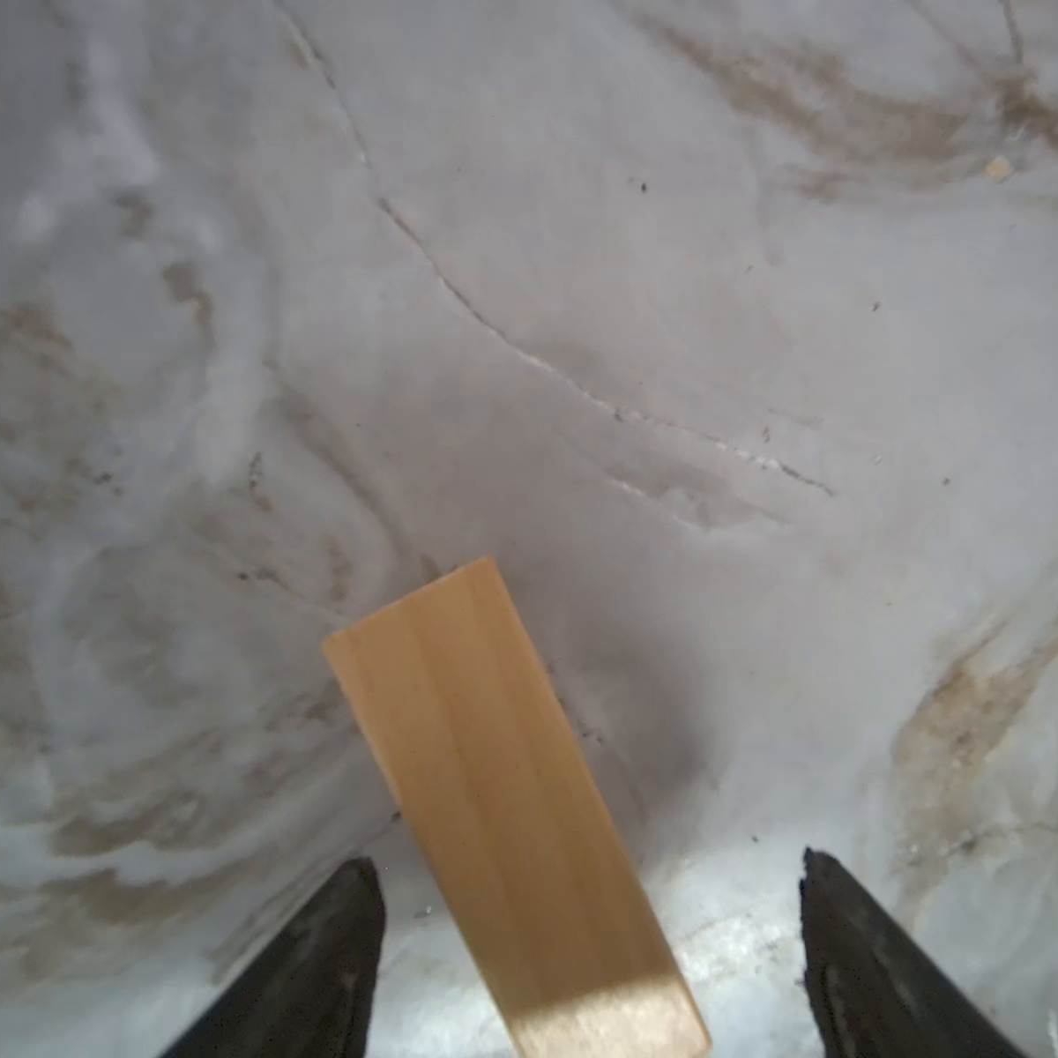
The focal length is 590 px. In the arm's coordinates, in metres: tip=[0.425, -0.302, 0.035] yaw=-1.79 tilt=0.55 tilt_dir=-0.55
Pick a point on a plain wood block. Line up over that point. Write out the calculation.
Plain wood block: pixel (487, 779)
Spot straight below the gripper: (591, 886)
Offset right in the image ≈ -0.017 m
Offset up in the image ≈ 0.018 m
Image right, in the arm's axes = (cos(yaw), sin(yaw)) = (cos(-1.79), sin(-1.79)) = (-0.217, -0.976)
Image up, in the arm's axes = (-sin(yaw), cos(yaw)) = (0.976, -0.217)
Move = offset right * image right + offset up * image up = -0.017 * (-0.217, -0.976) + 0.018 * (0.976, -0.217) = (0.021, 0.013) m
Goal = tip + move = (0.425, -0.302) + (0.021, 0.013) = (0.446, -0.289) m
Distance to move = sqrt(0.021^2 + 0.013^2) = 0.025 m
Lined up already (within 0.02 m)? 0.025 >= 0.02, so no
